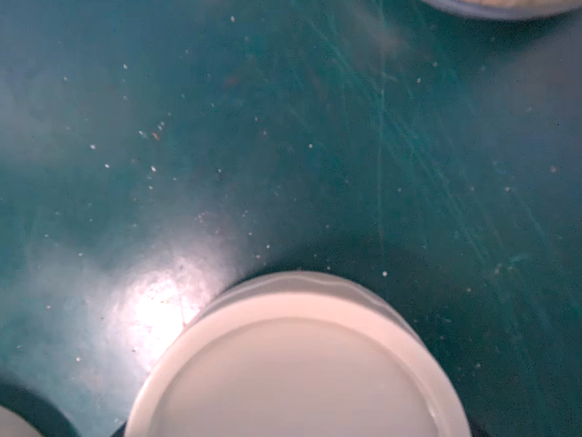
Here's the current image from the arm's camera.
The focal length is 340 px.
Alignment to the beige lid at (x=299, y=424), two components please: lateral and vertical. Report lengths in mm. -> right 2, then up 23
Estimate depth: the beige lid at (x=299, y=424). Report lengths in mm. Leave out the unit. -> 72
